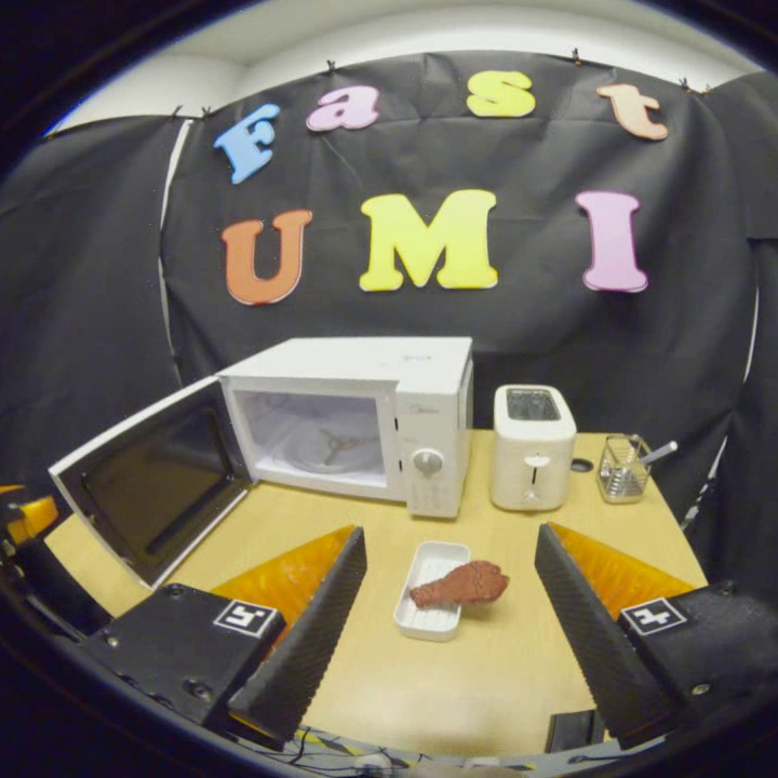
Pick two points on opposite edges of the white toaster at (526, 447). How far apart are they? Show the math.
True size ~ 11.5 cm
Edge pixels: (495, 447), (573, 449)
Size in the image = sqrt((573 - 495)**2 + (449 - 447)**2) = 78 px
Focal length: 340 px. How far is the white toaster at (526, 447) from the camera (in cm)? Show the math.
Depth = focal length * true size / size in the image = 340 * 11.5 / 78 = 50.1 cm
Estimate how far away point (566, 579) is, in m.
0.10
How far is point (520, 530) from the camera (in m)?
0.48
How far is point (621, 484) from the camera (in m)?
0.51
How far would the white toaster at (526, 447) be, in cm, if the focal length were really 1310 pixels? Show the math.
Depth = focal length * true size / size in the image = 1310 * 11.5 / 78 = 193.1 cm
